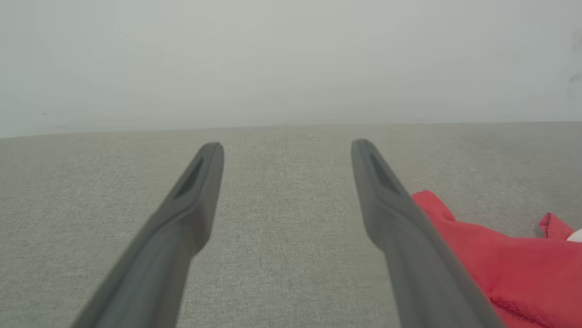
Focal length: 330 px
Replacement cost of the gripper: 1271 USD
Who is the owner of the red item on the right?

The owner of the red item cannot be determined from the photo.

I wonder if the spot near <576, 289> is further away from the camera than the surface at <416, 288>.

Yes.

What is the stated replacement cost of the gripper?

1271 USD

Identify the one closer to the camera: the surface at <24, 180> or the surface at <505, 287>.

surface at <505, 287>

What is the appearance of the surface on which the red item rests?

A plain, flat grey surface

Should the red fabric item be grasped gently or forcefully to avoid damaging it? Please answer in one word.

Gently

